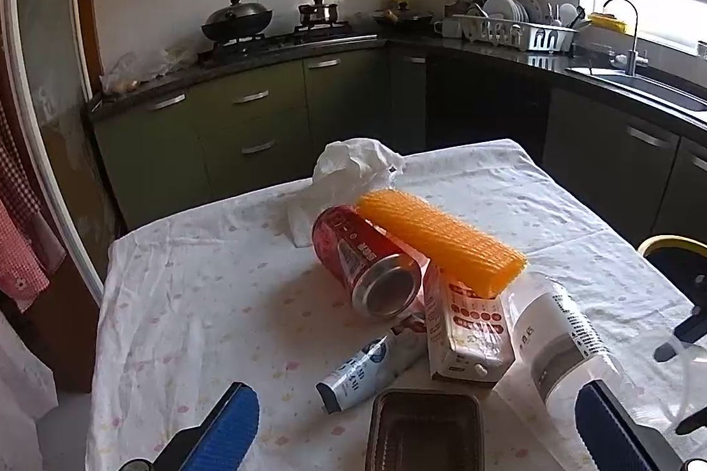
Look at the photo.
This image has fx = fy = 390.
Input: To get the milk carton at pixel [467, 333] out of the picture by the longest sideways route, do I slide it right or left?
Output: left
Input: If a hand at the photo's centre reaches for the yellow-rimmed bin at pixel [677, 246], does it go left or right?
Output: right
Input: If this photo were flipped top-to-bottom, on which side of centre would the yellow-rimmed bin at pixel [677, 246] be: left or right?
Output: right
Input: If the arm reached for the image centre instead of the milk carton at pixel [467, 333], which way would it need to shift to reach the milk carton at pixel [467, 333], right or left?
Output: right
